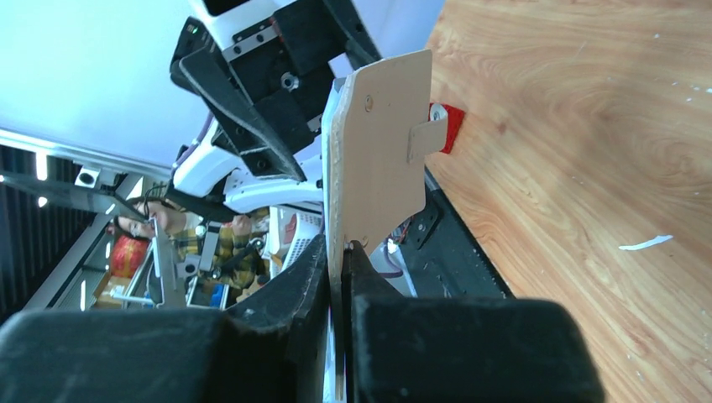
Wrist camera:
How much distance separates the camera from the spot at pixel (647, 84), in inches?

10.7 inches

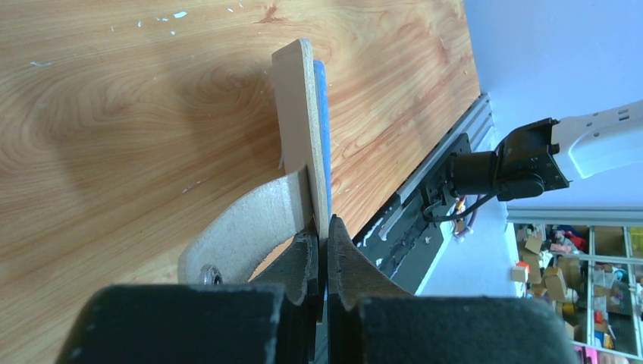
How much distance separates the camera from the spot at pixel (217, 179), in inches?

8.2 inches

